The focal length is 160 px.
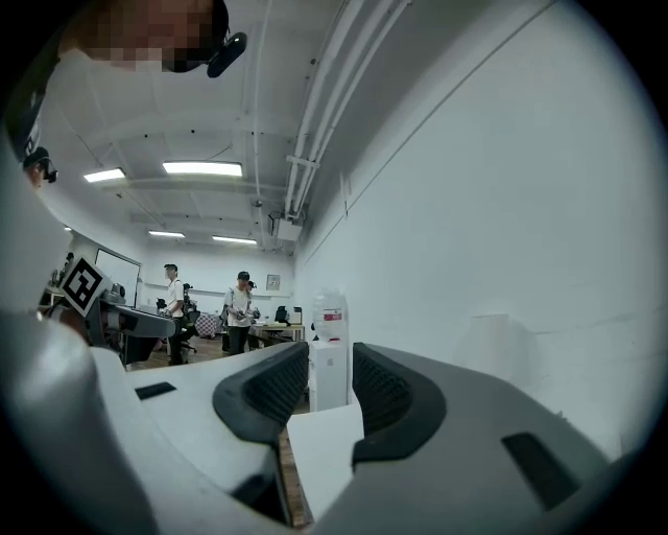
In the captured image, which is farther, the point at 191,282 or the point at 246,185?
the point at 191,282

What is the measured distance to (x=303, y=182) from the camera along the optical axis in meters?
2.154

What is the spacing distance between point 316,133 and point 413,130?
1015 mm

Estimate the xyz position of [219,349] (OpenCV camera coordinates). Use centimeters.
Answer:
(-286.5, 222.3, 316.3)

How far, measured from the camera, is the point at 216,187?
2.934 metres

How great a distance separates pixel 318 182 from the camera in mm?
3266

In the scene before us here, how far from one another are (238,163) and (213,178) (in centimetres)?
163.6

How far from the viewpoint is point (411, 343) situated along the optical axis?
0.724m

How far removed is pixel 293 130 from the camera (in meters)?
2.017

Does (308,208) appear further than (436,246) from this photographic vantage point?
Yes

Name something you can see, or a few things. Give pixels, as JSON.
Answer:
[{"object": "water dispenser", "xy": [329, 350]}]

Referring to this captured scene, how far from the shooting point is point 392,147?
1.007 m

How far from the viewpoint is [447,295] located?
58.9 centimetres

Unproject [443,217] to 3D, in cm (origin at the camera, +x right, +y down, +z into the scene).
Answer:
(52.5, -21.0, 64.3)

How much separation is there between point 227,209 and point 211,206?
450 millimetres

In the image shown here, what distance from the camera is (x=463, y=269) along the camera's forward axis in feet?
1.737

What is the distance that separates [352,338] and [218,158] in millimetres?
3786
